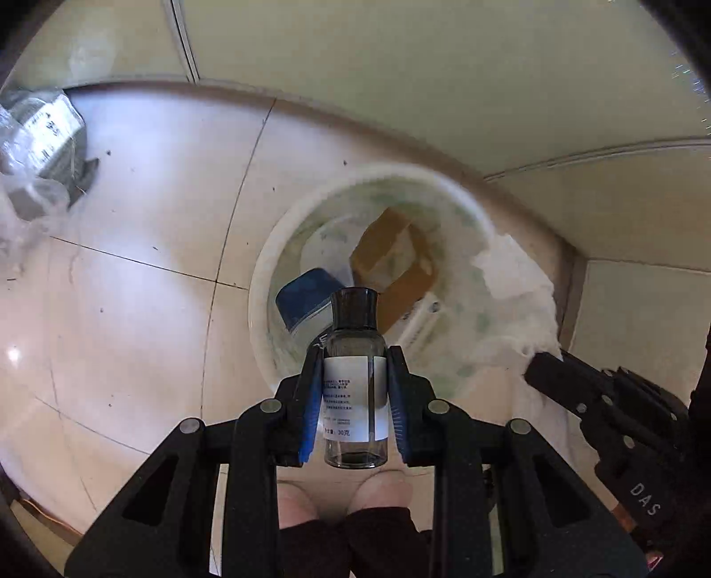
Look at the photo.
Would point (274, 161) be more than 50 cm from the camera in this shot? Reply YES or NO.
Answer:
NO
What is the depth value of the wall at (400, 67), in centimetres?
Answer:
14.8 cm
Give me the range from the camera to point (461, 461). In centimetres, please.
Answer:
5.3 cm
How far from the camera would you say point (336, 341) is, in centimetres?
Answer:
10.9 cm
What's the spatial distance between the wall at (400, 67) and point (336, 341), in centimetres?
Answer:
18.8 cm
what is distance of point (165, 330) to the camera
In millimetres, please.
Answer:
247 mm
